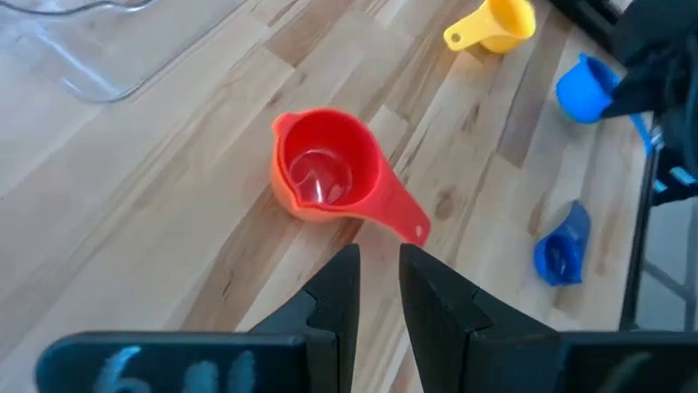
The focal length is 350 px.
> Is the handle located at [390, 207] on the gripper's right or left side?
Right
> My fingers vs the red measuring cup located at [335, 180]: how far apart, left to right?
25 millimetres left
> Euclidean distance, fingertips → the blue measuring cup located at [590, 81]?
417 millimetres
> At what distance from the camera does the red measuring cup located at [335, 180] appear?
311 millimetres
> Project the fingertip-to-handle located at [390, 207] vector onto the approach axis: how long is it?
159 millimetres
